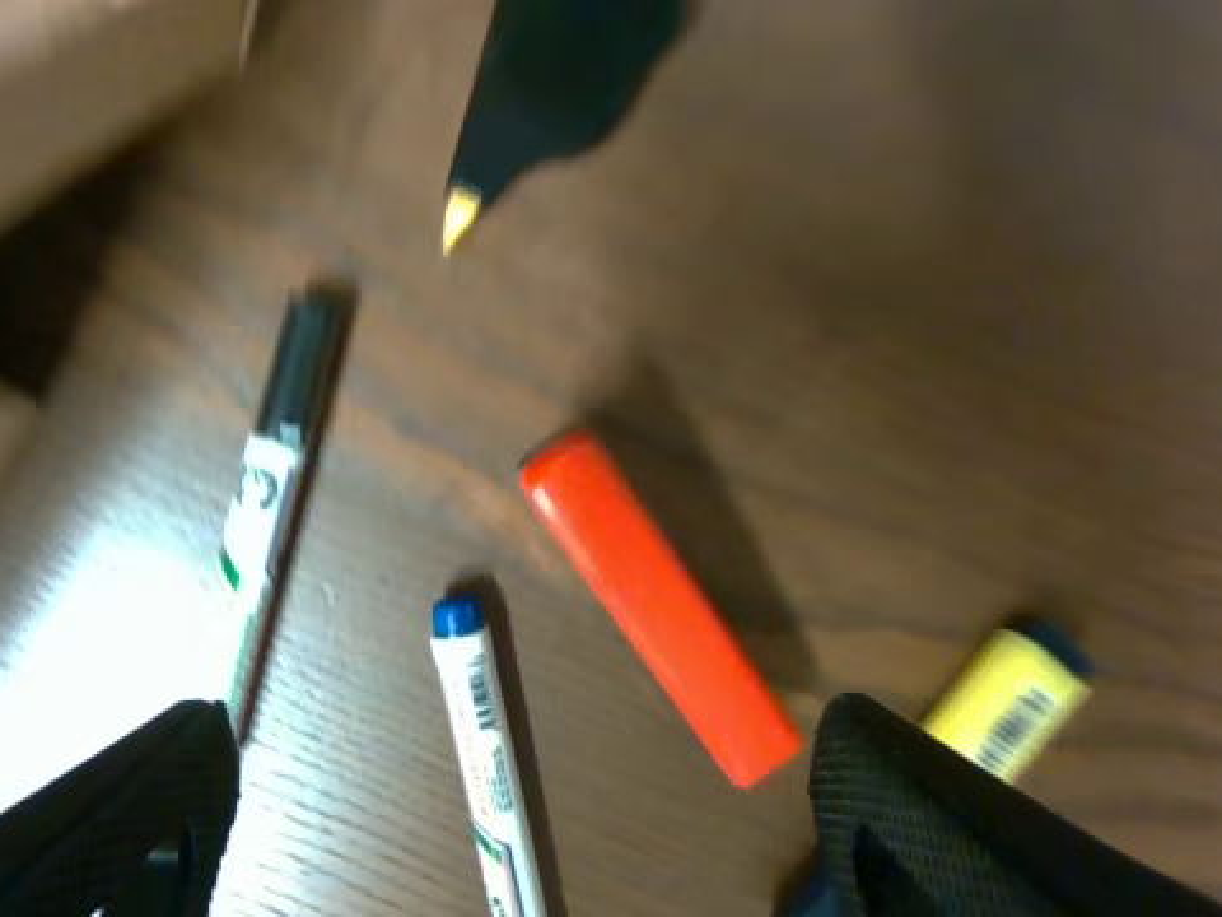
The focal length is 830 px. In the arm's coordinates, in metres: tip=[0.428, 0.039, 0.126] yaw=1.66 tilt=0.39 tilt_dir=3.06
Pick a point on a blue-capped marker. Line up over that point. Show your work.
Blue-capped marker: pixel (464, 658)
Going straight down, the gripper lands at: (485, 560)
Error right in the image ≈ -0.005 m
Error up in the image ≈ -0.023 m
Image right, in the arm's axes = (cos(yaw), sin(yaw)) = (cos(1.66), sin(1.66)) = (-0.089, 0.996)
Image up, in the arm's axes = (-sin(yaw), cos(yaw)) = (-0.996, -0.089)
Move = error right * image right + error up * image up = -0.005 * (-0.089, 0.996) + (-0.023) * (-0.996, -0.089) = (0.023, -0.003) m
Goal = tip + move = (0.428, 0.039) + (0.023, -0.003) = (0.451, 0.036) m
Distance to move = sqrt(0.023^2 + (-0.003)^2) = 0.023 m
Already lined up (within 0.02 m)? 0.023 >= 0.02, so no
